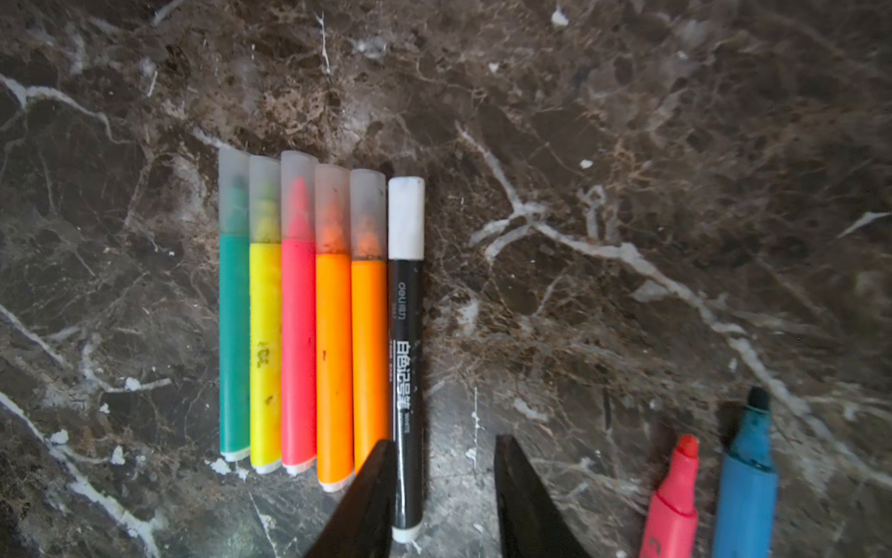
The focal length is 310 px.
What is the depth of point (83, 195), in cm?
16.6
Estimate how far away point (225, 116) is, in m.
0.153
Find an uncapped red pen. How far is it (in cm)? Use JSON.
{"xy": [674, 502], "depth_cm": 11.9}
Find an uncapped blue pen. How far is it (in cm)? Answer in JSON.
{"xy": [745, 484], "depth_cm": 11.5}
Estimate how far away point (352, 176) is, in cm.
13.4
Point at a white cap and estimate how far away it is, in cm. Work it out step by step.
Pixel: (406, 217)
Edges: (388, 218), (424, 218)
Apparent size = 424 - 388 = 36 px
Actual size: about 1.5 cm
Distance from the camera = focal length * actual size / apparent size = 310 * 1.5 / 36 = 12.9 cm
